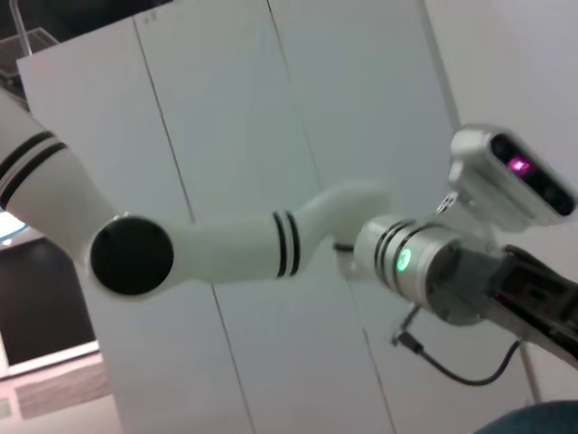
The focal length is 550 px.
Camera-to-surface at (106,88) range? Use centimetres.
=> 163 centimeters
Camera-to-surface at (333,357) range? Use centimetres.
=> 154 centimeters
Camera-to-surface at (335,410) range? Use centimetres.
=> 154 centimeters
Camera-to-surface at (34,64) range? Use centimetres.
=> 165 centimeters
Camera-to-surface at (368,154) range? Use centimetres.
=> 152 centimeters
